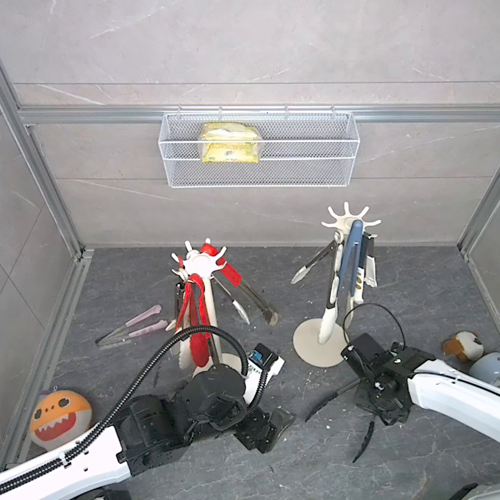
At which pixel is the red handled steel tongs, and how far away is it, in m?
(236, 280), 0.750 m
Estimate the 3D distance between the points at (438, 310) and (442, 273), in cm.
14.2
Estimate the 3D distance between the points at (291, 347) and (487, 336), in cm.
50.3
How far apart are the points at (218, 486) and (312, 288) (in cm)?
55.5
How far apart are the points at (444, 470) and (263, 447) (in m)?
0.46
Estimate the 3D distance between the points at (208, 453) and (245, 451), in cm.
7.7
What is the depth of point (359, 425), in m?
0.89
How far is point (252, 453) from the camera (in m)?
0.85
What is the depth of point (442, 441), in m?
0.87
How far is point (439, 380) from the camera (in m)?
0.58
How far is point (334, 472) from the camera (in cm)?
82.6
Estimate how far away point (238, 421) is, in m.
0.54
